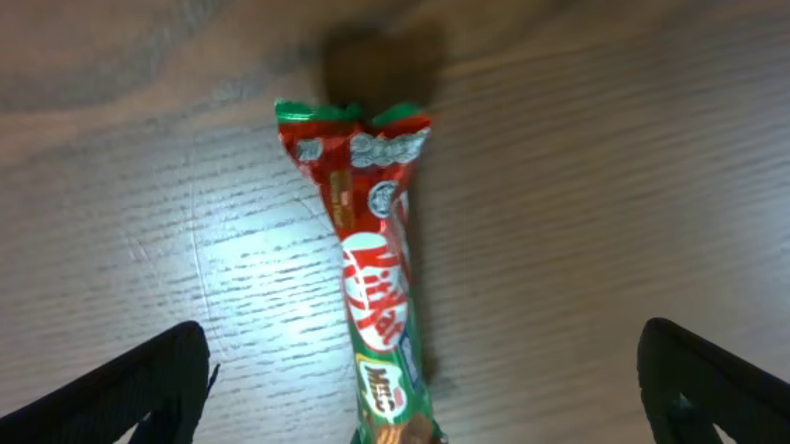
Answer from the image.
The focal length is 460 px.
Q1. Exercise: find the lateral displacement from the fingertips to the KitKat bar.
A1. Left by 1.5 centimeters.

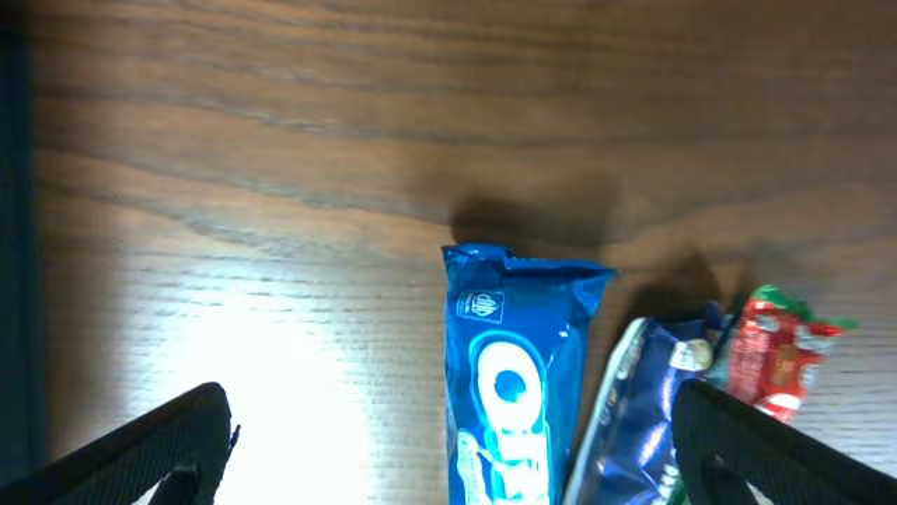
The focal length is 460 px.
Q2. Exercise: find the lateral displacement from the fingertips to the KitKat bar.
A2. Right by 12.0 centimeters.

